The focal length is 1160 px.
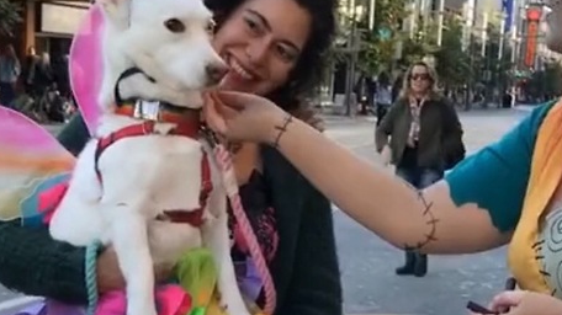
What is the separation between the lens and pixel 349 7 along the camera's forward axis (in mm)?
43101

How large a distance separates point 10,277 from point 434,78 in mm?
8584

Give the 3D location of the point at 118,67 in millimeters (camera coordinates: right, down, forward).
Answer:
(-333, -186, 2380)

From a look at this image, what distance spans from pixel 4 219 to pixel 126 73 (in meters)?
0.43

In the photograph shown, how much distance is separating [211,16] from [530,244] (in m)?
1.01

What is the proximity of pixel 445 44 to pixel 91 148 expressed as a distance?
62.7 metres

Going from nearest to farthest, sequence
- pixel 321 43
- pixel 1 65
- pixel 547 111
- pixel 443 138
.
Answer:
1. pixel 547 111
2. pixel 321 43
3. pixel 443 138
4. pixel 1 65

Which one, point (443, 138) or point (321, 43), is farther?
point (443, 138)

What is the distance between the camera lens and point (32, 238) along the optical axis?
2.44m

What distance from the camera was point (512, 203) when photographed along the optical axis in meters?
2.04

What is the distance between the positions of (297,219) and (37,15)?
3074 centimetres

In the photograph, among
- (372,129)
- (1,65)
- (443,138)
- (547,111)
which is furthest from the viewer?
(372,129)

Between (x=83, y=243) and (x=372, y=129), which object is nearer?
(x=83, y=243)

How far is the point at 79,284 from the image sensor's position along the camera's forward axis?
232cm

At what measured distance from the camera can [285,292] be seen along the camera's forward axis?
2603mm

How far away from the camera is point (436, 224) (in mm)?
2105

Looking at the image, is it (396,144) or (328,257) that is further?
(396,144)

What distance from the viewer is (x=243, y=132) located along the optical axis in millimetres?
2335

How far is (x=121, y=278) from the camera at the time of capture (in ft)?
7.48

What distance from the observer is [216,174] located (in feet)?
7.89

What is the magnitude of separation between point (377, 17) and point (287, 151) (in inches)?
1773

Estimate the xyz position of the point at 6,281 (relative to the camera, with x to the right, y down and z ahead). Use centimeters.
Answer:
(-58, 26, 248)

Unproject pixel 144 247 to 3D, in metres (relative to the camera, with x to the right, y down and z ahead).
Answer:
(-0.26, 0.17, 2.23)
